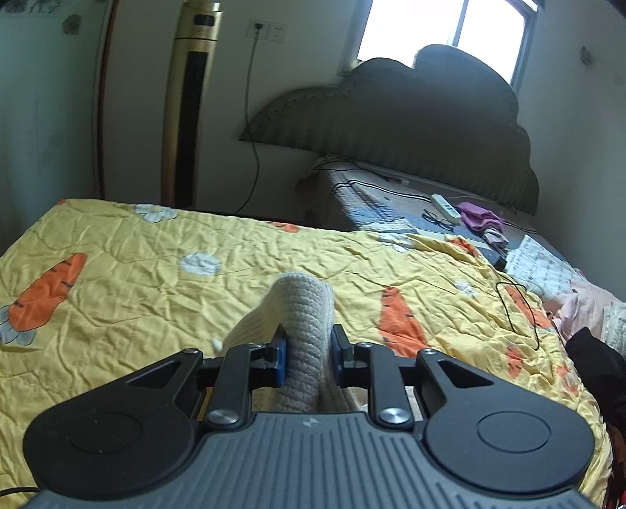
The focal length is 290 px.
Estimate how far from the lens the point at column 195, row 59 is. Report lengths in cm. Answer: 65.8
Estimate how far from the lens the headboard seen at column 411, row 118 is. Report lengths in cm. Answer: 129.0
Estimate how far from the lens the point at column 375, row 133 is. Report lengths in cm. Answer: 132.3
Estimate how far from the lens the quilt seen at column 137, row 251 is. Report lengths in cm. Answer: 46.7
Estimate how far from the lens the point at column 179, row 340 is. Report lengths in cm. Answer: 34.9
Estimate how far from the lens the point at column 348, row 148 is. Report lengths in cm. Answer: 135.4
